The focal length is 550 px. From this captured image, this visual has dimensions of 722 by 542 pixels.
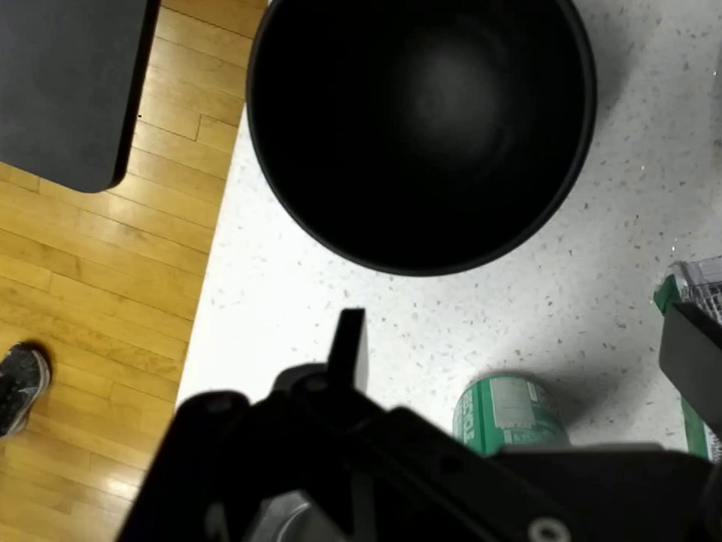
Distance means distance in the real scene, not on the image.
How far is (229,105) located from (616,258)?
1.040 m

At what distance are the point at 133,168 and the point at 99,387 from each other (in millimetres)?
573

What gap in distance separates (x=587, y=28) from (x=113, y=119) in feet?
0.944

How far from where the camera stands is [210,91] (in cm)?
115.5

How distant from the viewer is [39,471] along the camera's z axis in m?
1.570

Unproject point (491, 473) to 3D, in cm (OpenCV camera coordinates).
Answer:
(1.9, 2.9, 7.8)

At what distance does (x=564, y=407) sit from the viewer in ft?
0.925

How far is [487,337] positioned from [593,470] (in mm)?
192

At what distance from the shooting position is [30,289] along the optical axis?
139.1cm

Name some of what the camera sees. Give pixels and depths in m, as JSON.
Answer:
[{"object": "green can", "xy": [509, 413], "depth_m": 0.241}]

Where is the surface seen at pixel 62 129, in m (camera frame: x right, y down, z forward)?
(-0.190, -0.091, 0.371)

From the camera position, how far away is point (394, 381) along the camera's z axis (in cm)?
29.5

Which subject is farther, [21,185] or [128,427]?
[128,427]

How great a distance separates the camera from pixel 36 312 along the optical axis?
1408mm

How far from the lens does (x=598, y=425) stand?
0.281m

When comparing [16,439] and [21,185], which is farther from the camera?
[16,439]

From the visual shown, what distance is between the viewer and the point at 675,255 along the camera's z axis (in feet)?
0.809
